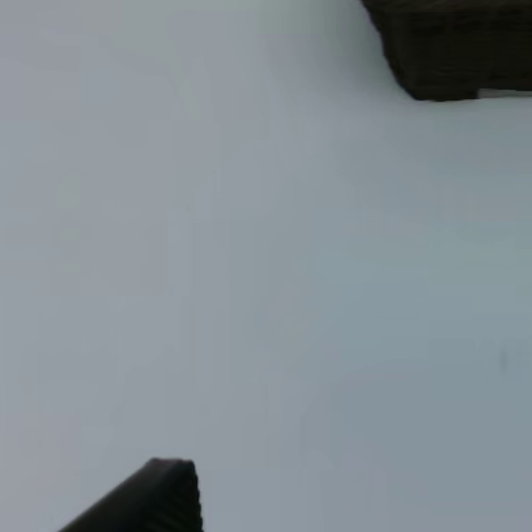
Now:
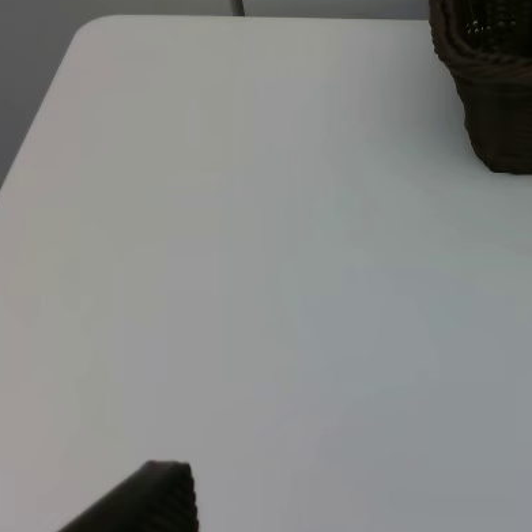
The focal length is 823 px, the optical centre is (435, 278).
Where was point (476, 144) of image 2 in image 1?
[396, 72]
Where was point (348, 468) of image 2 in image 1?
[287, 408]
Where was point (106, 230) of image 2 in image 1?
[23, 185]
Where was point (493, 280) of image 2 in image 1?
[419, 212]
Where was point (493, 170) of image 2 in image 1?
[415, 98]
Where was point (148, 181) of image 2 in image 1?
[62, 131]
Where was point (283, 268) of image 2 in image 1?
[208, 213]
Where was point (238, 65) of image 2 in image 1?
[146, 0]
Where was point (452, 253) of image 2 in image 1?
[378, 187]
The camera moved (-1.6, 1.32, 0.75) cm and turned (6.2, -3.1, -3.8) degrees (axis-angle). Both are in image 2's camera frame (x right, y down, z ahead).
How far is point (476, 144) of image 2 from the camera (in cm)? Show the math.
In image 1: (396, 72)
Lens distortion: small
Without the rotation = (396, 72) rotated by (-6.2, 3.1, 3.8) degrees = (451, 164)
Disparity in x = 451 - 476 = -25 px
Pixels from centre = 451 - 435 = 16 px
Depth = (focal length * move right - pixels from centre * move ahead) / disparity = (823 * (-1.6) - 16 * 0.75) / (-25) = (-1316.8 - 12) / (-25) = -1328.8 / (-25) = 53.2 cm
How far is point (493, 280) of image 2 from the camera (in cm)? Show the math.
In image 1: (419, 212)
Lens distortion: small
Without the rotation = (419, 212) rotated by (-6.2, 3.1, 3.8) degrees = (465, 302)
Disparity in x = 465 - 493 = -28 px
Pixels from centre = 465 - 435 = 30 px
Depth = (focal length * move right - pixels from centre * move ahead) / disparity = (823 * (-1.6) - 30 * 0.75) / (-28) = (-1316.8 - 22.5) / (-28) = -1339.3 / (-28) = 47.8 cm
